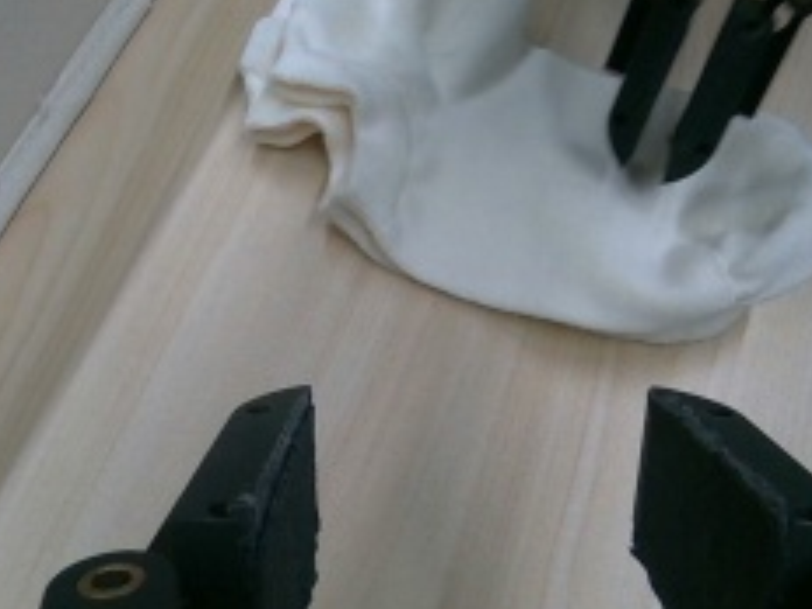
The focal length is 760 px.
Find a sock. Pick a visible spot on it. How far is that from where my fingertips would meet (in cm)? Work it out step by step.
Where the fingertips would meet: pixel (477, 446), depth ~ 11.4 cm
Sock: pixel (547, 187), depth ~ 21.0 cm
Forward = object depth - fingertip depth = 21.0 - 11.4 = 9.6 cm
Right of the fingertips ~ 2.8 cm
Down from the fingertips ~ -6.5 cm
Straight-line distance = sqrt(forward**2 + right**2 + down**2) = sqrt(9.6**2 + 2.8**2 + (-6.5)**2) = 11.9 cm
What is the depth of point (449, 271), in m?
0.200
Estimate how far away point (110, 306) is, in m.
0.191
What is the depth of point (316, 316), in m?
0.193
